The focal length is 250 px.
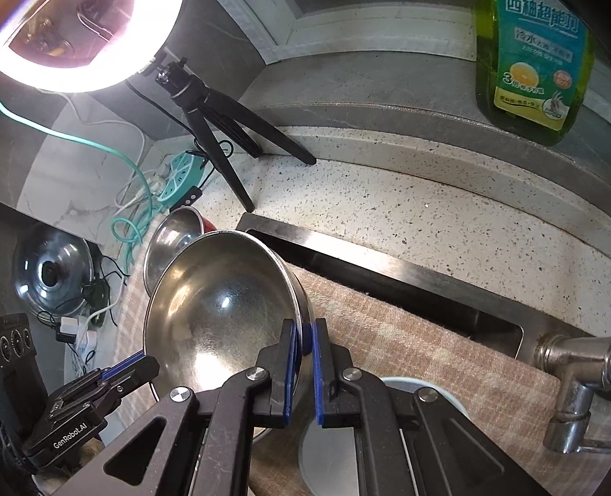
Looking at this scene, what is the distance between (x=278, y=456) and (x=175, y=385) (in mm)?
119

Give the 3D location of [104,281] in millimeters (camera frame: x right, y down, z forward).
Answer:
(-528, 80, 482)

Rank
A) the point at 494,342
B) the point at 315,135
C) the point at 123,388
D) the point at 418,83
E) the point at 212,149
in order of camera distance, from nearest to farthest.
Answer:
the point at 123,388, the point at 494,342, the point at 418,83, the point at 212,149, the point at 315,135

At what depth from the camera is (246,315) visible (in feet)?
0.55

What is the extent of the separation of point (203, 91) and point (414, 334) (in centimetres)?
27.6

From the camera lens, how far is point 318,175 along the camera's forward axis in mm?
298

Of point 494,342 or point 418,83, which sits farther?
point 418,83

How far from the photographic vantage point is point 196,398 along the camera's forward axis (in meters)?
0.07

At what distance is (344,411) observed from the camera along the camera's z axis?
2.56 inches

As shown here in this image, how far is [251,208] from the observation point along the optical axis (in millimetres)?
319

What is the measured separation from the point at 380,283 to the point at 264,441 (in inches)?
7.63

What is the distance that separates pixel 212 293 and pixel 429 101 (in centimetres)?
25.0

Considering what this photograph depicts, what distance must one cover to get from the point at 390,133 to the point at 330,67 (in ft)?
0.39

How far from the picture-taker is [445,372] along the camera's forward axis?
0.483 feet

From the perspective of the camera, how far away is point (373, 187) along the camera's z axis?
0.26 m

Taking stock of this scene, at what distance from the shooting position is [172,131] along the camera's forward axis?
415 mm

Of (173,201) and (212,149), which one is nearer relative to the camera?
(212,149)

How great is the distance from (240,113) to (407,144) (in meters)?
0.17

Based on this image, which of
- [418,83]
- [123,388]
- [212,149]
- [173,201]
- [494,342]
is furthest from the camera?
[173,201]

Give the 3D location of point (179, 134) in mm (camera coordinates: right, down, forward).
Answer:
(-259, -238, 421)

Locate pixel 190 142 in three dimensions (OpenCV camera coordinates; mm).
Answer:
(-221, -208, 409)

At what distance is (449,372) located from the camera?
14.6 centimetres

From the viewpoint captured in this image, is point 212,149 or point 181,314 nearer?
point 181,314
